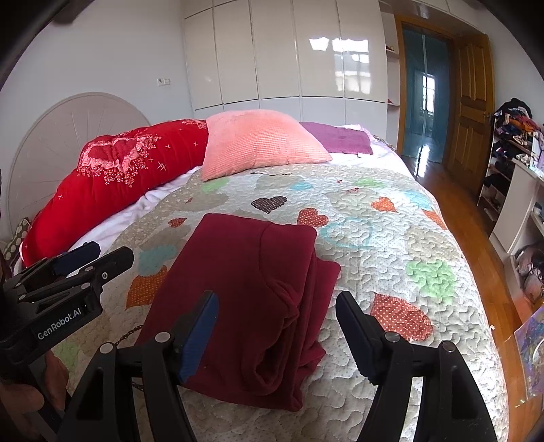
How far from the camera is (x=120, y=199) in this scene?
0.507 m

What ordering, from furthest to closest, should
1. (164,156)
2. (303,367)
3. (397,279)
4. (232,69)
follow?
1. (232,69)
2. (164,156)
3. (397,279)
4. (303,367)

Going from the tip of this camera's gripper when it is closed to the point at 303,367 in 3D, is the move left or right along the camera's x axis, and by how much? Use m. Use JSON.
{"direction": "right", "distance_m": 0.028}

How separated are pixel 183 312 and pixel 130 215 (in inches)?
18.40

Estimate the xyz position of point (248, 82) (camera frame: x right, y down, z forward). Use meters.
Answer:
(-0.254, -1.635, 1.701)

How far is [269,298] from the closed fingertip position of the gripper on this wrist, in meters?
0.066

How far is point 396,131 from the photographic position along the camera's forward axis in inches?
79.34

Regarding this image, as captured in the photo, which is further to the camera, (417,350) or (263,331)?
(263,331)

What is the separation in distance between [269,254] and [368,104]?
210.9 centimetres

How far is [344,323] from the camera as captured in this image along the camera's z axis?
0.099 metres

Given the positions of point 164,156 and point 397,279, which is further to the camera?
point 164,156

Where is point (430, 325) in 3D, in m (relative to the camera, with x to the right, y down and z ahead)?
(0.199, 0.107, 0.194)

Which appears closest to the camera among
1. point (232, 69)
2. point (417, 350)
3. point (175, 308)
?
point (417, 350)

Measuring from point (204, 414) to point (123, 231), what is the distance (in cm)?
45.0

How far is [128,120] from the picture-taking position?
1.227 metres

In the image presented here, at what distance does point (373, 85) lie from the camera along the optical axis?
1428 millimetres

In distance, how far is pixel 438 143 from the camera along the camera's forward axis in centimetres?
219.9

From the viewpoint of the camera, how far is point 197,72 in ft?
5.533

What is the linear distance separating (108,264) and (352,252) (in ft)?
1.050

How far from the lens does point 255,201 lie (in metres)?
0.481

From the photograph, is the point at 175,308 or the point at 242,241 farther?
the point at 242,241

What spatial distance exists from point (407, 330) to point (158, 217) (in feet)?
1.811

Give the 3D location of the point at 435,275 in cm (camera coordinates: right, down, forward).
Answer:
(25.0, 5.4, 25.1)

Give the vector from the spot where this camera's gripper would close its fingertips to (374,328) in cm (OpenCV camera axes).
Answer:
(4.3, 0.2, -5.0)

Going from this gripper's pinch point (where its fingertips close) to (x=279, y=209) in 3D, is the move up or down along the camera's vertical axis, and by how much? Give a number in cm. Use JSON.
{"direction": "up", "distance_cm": 10.3}

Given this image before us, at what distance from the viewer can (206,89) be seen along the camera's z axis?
5.977 feet

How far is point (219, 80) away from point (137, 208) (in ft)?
6.716
